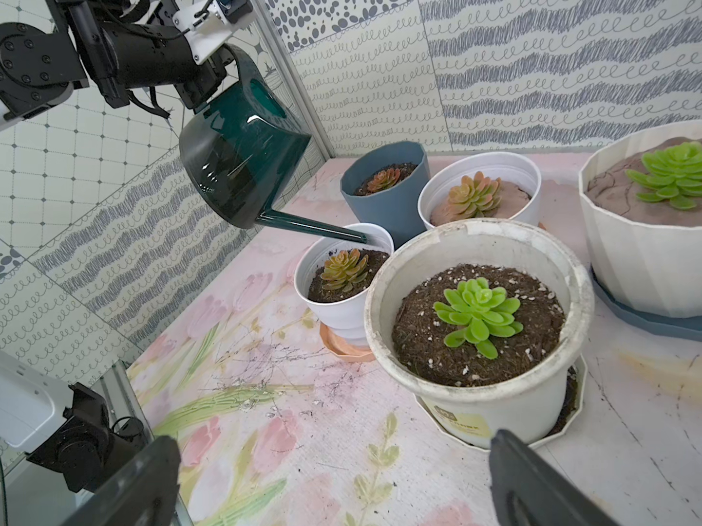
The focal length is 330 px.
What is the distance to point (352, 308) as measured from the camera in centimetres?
36.2

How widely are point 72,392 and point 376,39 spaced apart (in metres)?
0.744

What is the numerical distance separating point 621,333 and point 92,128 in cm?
84.3

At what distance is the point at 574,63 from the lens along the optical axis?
499 mm

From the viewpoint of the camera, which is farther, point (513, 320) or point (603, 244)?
point (603, 244)

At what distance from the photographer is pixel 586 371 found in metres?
0.313

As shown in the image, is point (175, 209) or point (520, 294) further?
point (175, 209)

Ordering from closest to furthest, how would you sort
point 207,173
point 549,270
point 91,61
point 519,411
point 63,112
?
point 519,411 → point 549,270 → point 91,61 → point 207,173 → point 63,112

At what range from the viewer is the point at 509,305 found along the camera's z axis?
0.270 metres

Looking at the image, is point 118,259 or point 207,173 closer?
point 207,173

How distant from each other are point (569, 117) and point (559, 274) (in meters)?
0.413

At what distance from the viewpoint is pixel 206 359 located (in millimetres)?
570

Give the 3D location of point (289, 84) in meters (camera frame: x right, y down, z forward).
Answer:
(-0.166, -0.440, 0.854)

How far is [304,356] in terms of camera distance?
48.4 centimetres

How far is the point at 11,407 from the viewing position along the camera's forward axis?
326 millimetres

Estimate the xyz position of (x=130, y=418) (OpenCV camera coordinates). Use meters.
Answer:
(-0.367, 0.241, 0.518)

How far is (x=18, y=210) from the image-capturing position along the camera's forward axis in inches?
20.73

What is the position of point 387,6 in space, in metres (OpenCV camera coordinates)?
(0.062, -0.433, 0.596)

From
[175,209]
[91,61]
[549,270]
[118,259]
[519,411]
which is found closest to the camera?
[519,411]

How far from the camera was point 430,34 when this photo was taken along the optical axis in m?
0.586

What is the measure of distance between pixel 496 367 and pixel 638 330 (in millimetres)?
188

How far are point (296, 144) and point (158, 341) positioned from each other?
1.749 ft

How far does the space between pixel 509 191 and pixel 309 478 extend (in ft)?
1.252
